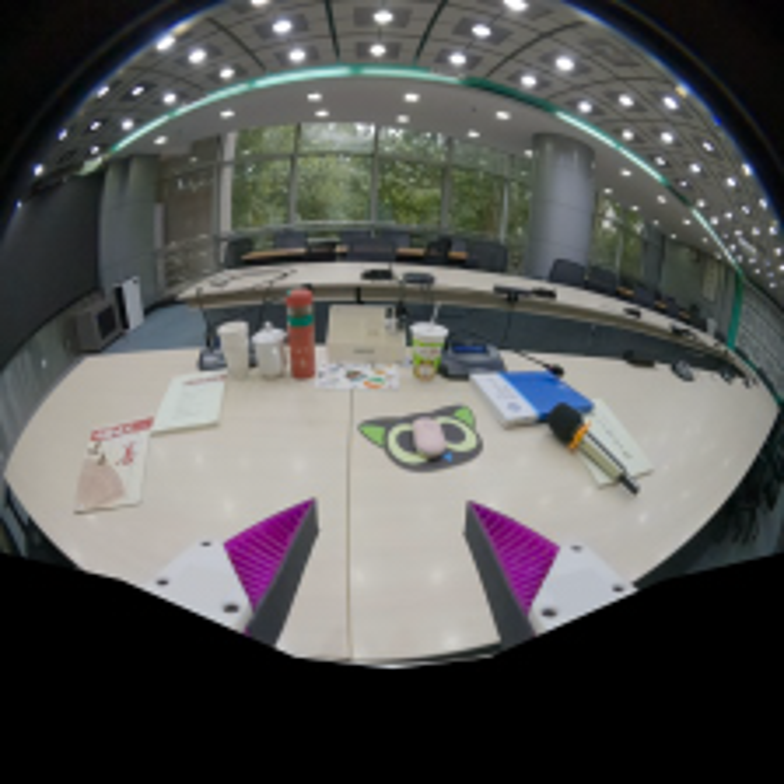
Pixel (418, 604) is 0.0 cm above the tabletop.
